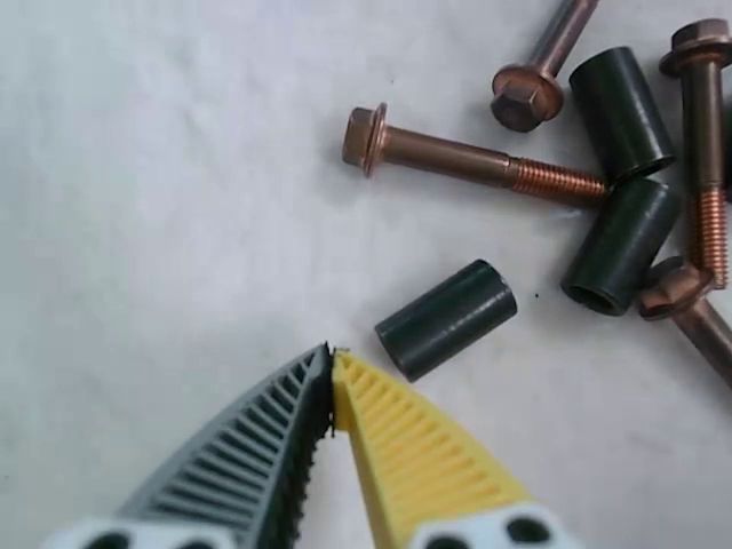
the lone sleeve real width: 1.8 centimeters
approx. length of the lone sleeve: 3.6 centimeters
depth at the lone sleeve: 13.5 centimeters
